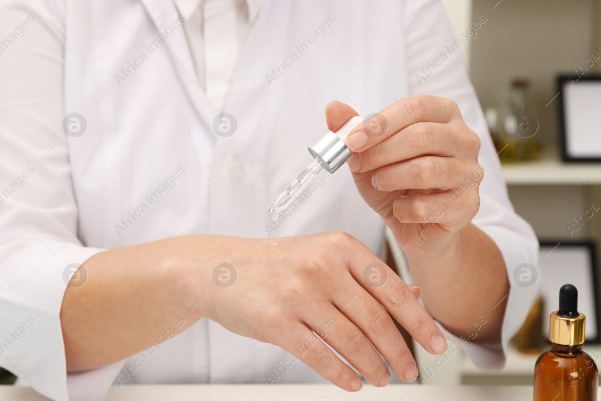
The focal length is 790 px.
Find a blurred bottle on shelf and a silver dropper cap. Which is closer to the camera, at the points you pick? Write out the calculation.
Blurred bottle on shelf: pixel (518, 129), depth ~ 98.4 cm
Silver dropper cap: pixel (334, 146), depth ~ 46.3 cm
Compare the depths: 46.3 < 98.4
Answer: silver dropper cap
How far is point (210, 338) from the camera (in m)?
0.620
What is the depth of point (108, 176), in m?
0.612
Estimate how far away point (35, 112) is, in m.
0.600
